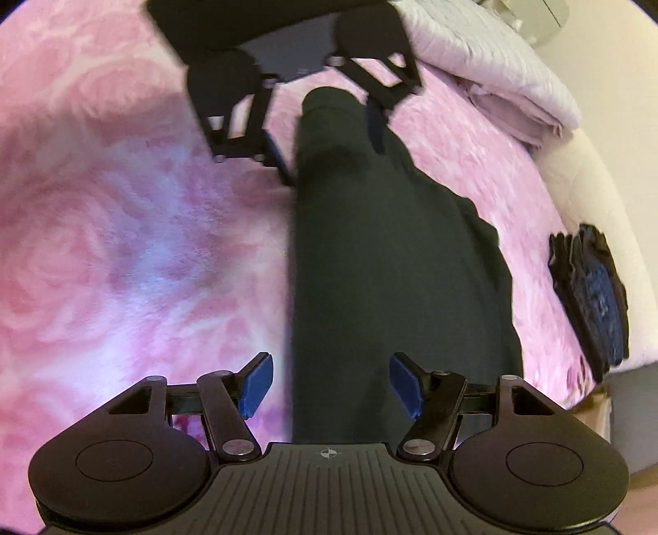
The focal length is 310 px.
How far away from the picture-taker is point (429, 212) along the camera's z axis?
31.2cm

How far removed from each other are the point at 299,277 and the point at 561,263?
635 mm

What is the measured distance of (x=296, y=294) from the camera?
211mm

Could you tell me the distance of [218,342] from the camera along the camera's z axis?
17.7 cm

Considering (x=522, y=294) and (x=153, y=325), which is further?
(x=522, y=294)

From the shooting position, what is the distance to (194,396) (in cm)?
7.9

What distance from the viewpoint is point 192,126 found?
211mm

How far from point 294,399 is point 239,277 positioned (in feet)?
0.288

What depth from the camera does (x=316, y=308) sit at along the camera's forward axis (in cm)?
20.5

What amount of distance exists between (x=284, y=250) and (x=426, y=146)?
0.325 metres

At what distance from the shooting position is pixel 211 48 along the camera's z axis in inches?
4.89

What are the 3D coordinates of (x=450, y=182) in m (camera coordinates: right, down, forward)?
(0.181, -0.149, 0.415)

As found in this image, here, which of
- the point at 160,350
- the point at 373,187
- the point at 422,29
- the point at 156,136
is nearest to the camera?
the point at 160,350

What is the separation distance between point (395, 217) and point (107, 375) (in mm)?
256

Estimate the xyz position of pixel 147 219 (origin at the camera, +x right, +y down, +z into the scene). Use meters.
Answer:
(-0.121, -0.041, 0.173)

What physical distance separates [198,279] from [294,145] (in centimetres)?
16.0

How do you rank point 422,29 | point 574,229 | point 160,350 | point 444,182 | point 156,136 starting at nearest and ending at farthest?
point 160,350 → point 156,136 → point 444,182 → point 422,29 → point 574,229

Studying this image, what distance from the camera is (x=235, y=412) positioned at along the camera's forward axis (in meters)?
0.070

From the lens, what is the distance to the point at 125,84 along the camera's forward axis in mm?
184

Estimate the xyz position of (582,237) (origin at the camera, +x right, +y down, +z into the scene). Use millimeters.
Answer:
(615, -107, 543)

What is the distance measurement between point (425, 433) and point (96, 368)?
0.558 ft

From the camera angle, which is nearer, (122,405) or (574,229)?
(122,405)

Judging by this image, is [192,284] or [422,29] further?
[422,29]
